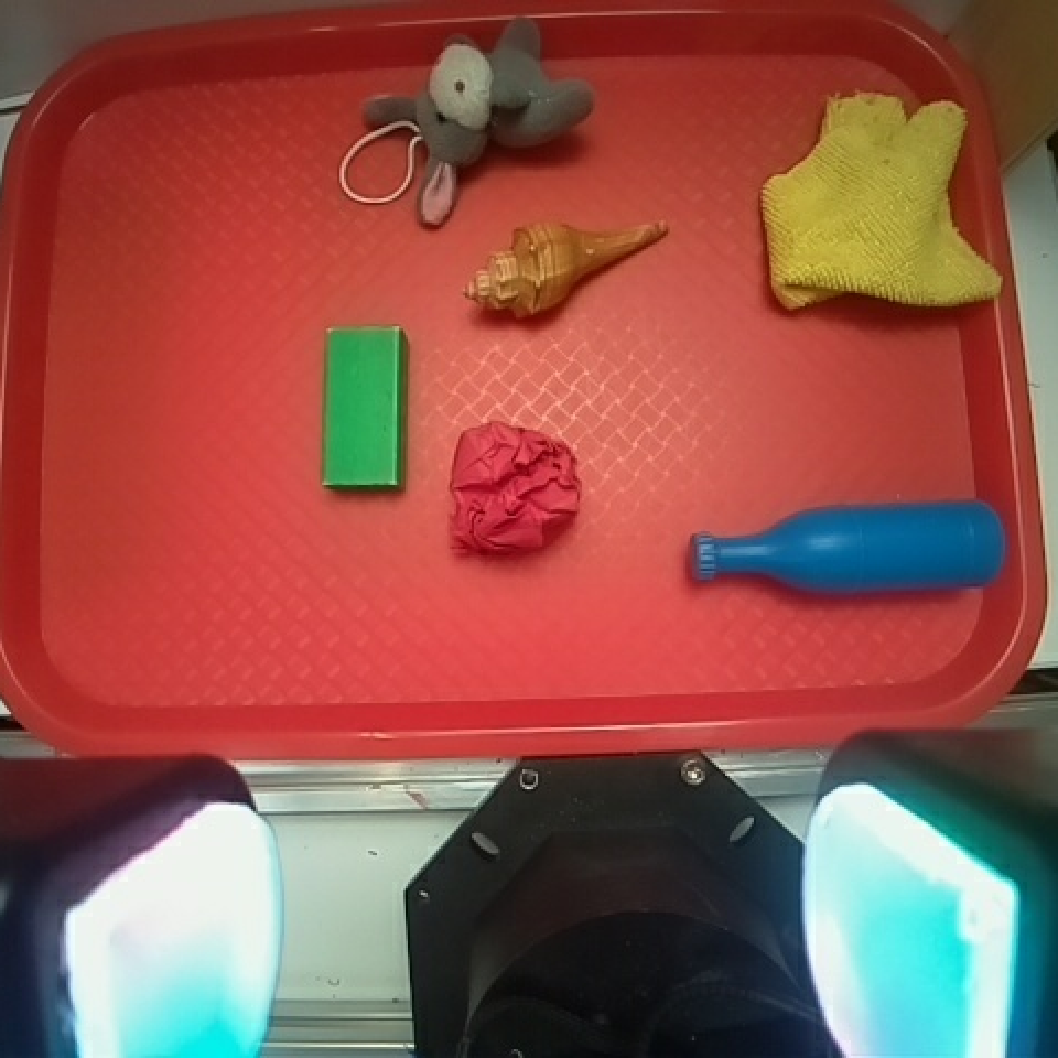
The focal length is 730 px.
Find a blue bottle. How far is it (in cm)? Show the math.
Position in the image: (860, 547)
Edges: (692, 557), (1005, 542)
Span in the image = sqrt((1005 - 692)**2 + (557 - 542)**2) = 313 px
Real span ~ 11.4 cm
Distance from the camera = focal length * real span / span in the image = 730 * 11.4 / 313 = 26.6 cm
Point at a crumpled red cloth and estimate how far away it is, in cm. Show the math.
Position in the image: (514, 488)
Edges: (450, 489), (580, 489)
Span in the image = 580 - 450 = 130 px
Real span ~ 4.9 cm
Distance from the camera = focal length * real span / span in the image = 730 * 4.9 / 130 = 27.5 cm
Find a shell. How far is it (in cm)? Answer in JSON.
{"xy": [552, 265], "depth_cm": 28.2}
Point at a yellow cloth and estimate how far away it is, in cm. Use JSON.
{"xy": [878, 201], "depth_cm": 27.4}
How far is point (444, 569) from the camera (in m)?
0.29
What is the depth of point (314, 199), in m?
0.30
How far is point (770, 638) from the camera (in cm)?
28.3
